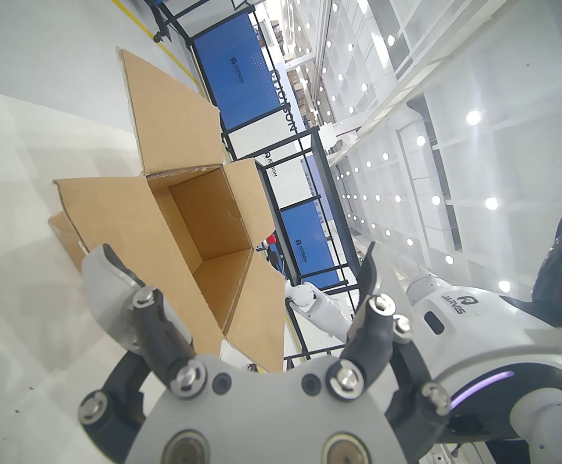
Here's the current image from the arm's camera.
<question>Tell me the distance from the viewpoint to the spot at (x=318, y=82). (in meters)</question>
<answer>Relative to the camera, the spot at (x=318, y=82) sits at a depth of 5.36 meters.</answer>
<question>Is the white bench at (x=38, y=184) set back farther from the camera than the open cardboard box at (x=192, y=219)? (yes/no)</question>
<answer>No.</answer>
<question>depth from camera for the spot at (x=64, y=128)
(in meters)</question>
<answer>The camera is separated from the spot at (x=64, y=128) by 0.31 meters.</answer>
